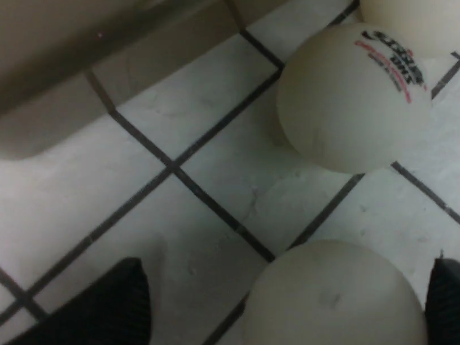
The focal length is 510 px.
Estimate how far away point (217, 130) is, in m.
0.15
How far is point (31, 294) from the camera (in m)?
0.12
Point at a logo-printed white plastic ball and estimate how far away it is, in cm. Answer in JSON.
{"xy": [355, 96], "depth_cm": 12.1}
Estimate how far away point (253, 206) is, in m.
0.14
